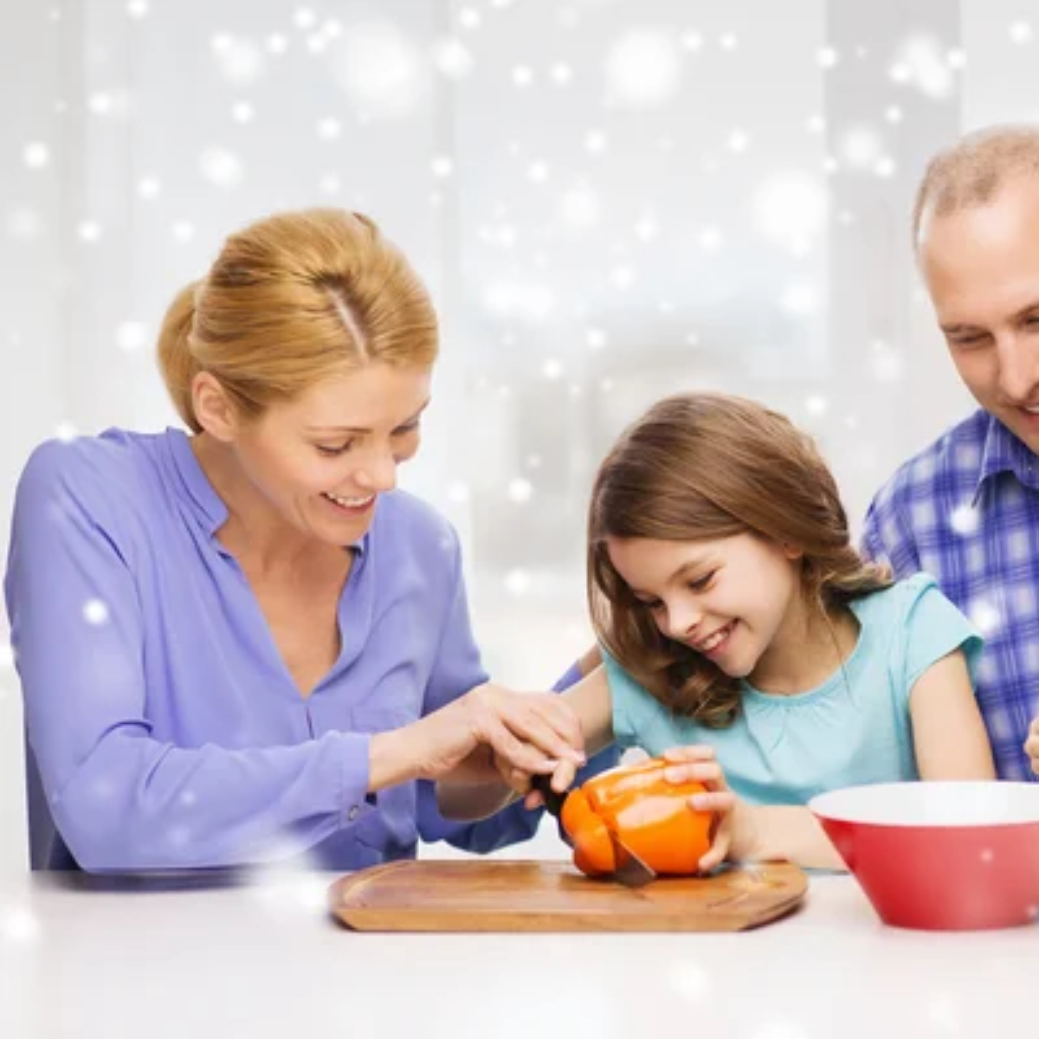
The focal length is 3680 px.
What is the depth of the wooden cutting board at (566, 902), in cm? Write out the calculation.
Edges: (329, 896), (807, 896)
Real size ~ 30.4 cm
Size in pixels = 807 - 329 = 478 px
Distance from the camera = focal length * real size / size in pixels = 3680 * 30.4 / 478 = 234.0 cm
